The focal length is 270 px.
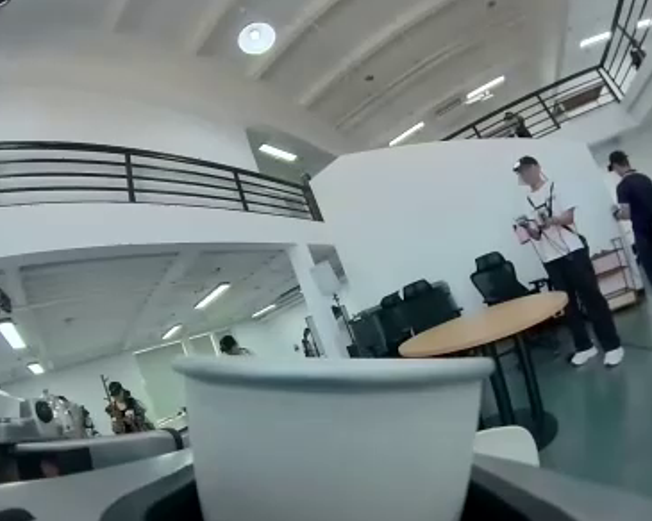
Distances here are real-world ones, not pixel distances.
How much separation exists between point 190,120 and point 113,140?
1306 millimetres

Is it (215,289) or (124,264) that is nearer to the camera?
(124,264)

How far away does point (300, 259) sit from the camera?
12.781 feet

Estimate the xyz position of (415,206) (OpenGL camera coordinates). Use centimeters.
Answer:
(119.7, 76.6, -363.7)

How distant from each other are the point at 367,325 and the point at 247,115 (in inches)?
169.24

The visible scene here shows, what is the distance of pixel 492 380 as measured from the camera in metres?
1.088

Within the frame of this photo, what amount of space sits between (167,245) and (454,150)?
3547 millimetres

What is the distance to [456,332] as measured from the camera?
1.241 meters

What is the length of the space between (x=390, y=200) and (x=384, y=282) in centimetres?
118.0

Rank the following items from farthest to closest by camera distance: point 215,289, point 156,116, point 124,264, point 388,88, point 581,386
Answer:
1. point 388,88
2. point 215,289
3. point 156,116
4. point 124,264
5. point 581,386

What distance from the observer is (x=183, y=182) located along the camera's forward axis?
305.9 cm

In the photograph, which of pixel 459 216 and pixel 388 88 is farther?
pixel 388 88

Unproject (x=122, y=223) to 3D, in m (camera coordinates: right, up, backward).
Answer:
(-1.812, 0.405, -2.172)

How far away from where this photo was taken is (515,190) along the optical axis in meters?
2.877

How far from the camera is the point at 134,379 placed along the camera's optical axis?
618.4cm

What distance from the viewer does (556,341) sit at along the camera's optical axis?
2.124 metres

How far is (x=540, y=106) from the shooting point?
3.977 metres
